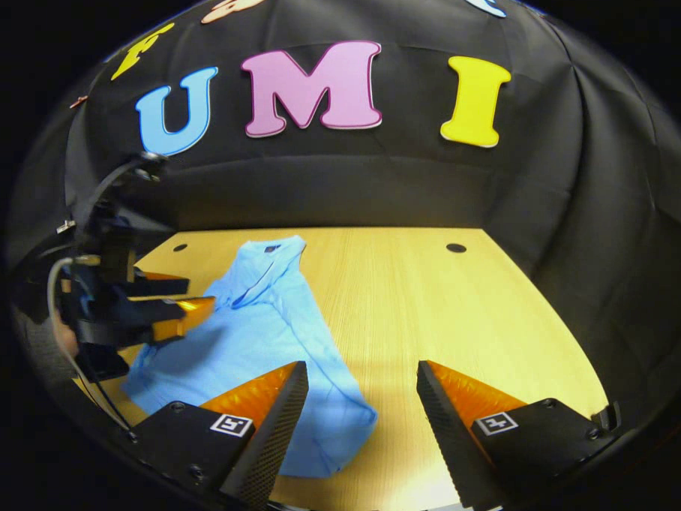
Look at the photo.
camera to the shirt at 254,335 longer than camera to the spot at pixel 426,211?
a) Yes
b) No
b

